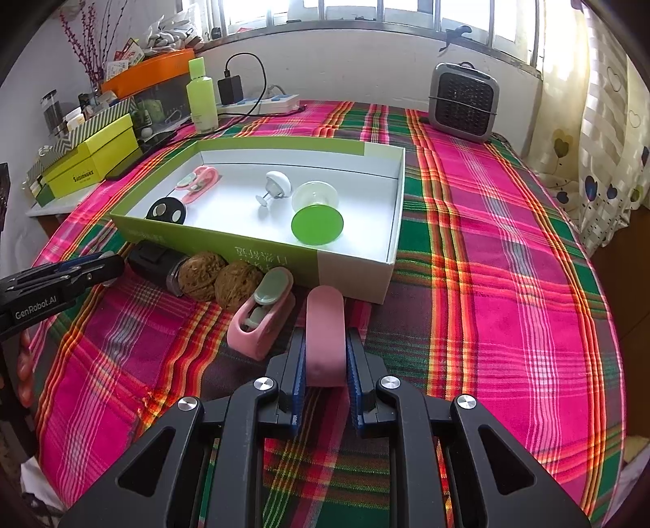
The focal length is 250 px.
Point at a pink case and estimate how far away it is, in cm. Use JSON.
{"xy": [326, 364], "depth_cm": 10.1}
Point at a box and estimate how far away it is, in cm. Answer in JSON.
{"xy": [226, 222], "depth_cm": 19.3}
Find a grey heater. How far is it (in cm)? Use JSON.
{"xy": [463, 100], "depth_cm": 28.4}
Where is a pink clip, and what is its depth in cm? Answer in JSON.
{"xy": [254, 343], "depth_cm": 11.0}
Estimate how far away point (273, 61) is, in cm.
47.0
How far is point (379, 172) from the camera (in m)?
0.23
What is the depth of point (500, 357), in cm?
11.3
